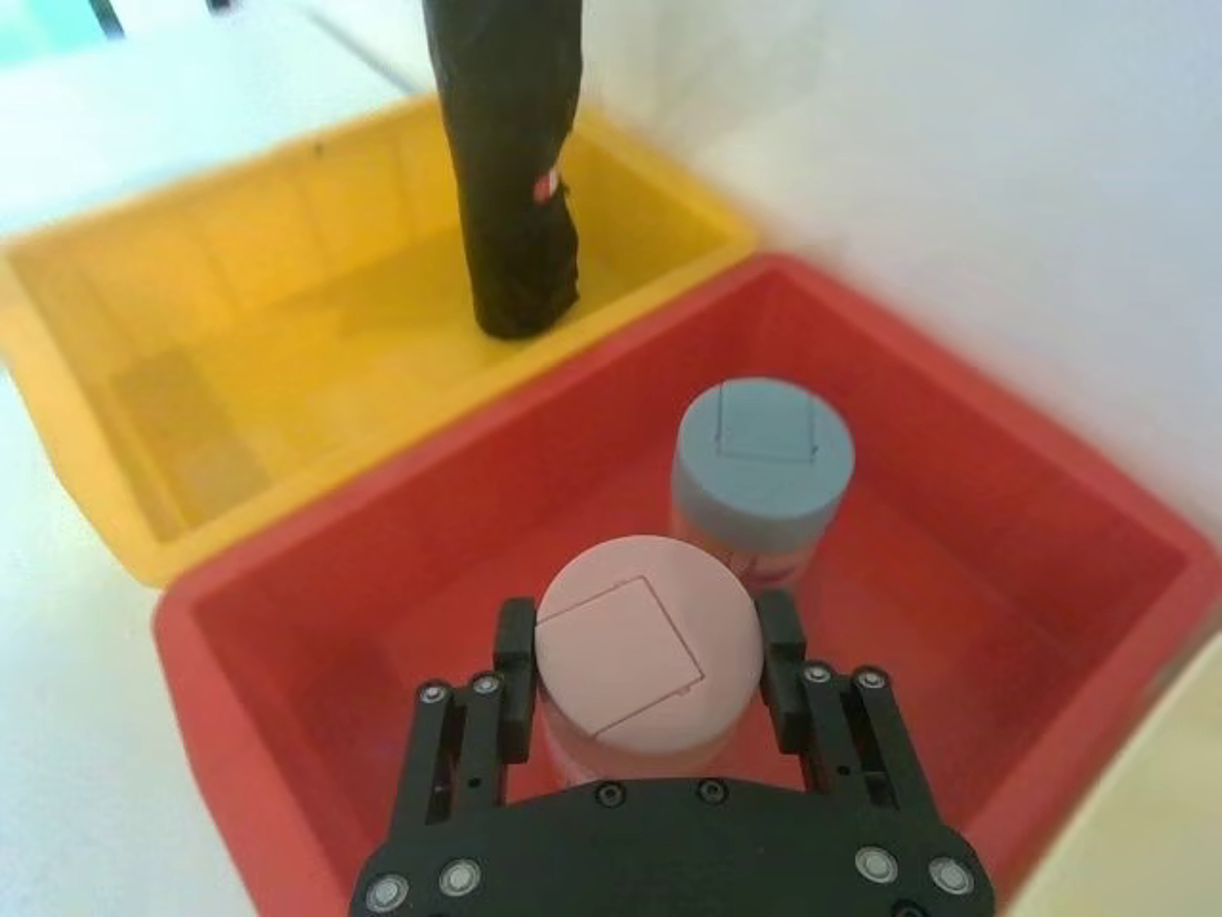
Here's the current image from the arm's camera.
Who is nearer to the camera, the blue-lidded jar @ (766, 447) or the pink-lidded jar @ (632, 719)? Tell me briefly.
The pink-lidded jar, it seems.

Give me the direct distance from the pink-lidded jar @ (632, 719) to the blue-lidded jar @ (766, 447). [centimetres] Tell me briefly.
Roughly 9 cm.

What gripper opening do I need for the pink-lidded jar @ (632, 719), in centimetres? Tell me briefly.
That'd be about 5 cm.

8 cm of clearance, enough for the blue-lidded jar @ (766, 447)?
Yep.

